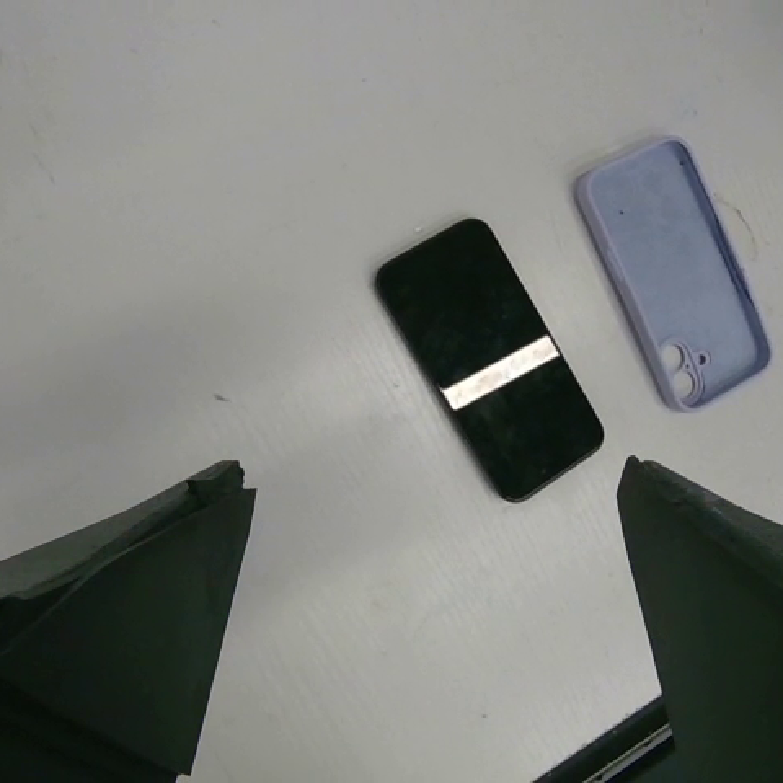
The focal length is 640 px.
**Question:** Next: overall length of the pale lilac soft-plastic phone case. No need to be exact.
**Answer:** 0.15 meters

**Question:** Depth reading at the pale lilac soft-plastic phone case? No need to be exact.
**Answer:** 0.37 meters

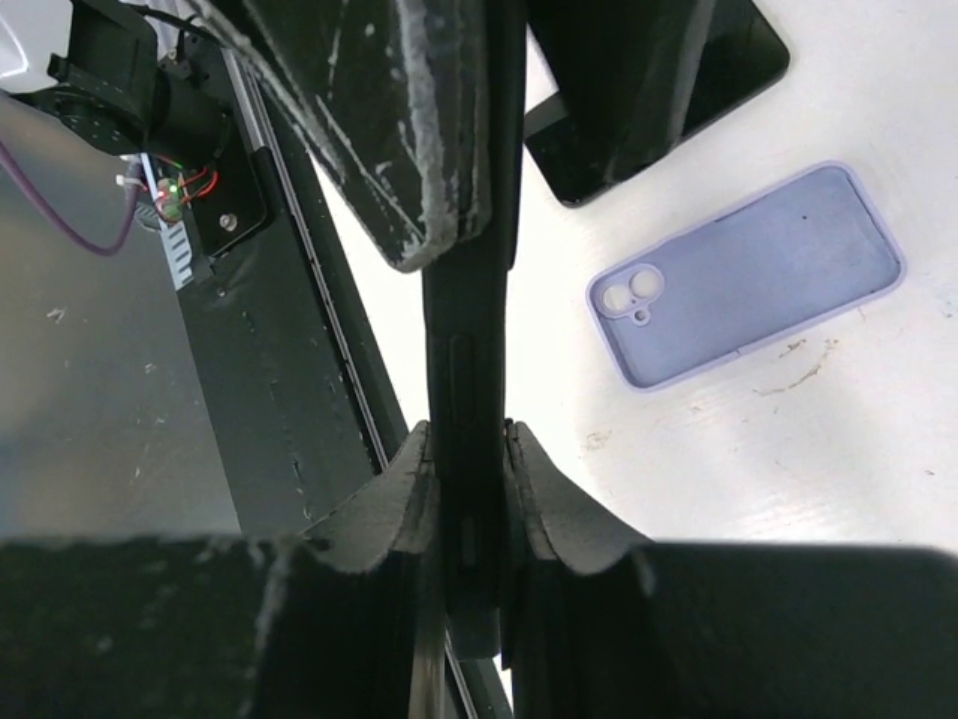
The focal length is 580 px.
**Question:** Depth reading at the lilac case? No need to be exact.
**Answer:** 0.31 meters

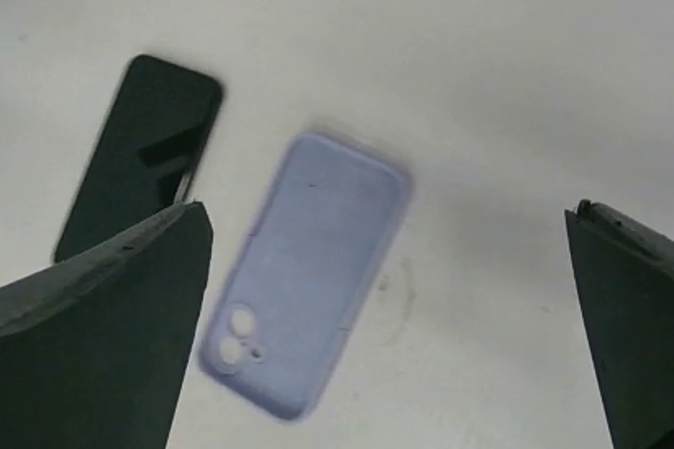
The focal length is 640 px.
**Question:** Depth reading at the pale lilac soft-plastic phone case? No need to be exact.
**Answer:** 0.36 meters

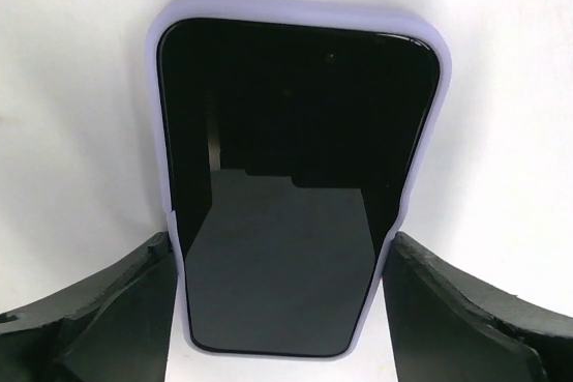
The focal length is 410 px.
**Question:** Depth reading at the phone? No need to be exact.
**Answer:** 0.10 meters

